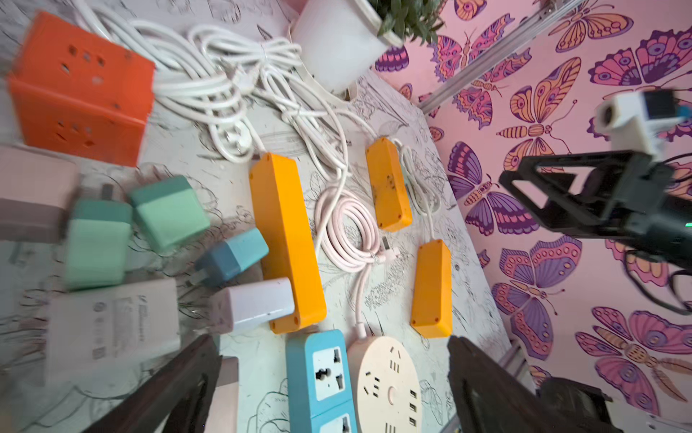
camera depth of the surface at 571,176 ... 225 millimeters
lens-to-surface at 189,197 distance ... 192 millimeters
the surface at 478,67 depth from viewpoint ... 758 millimeters
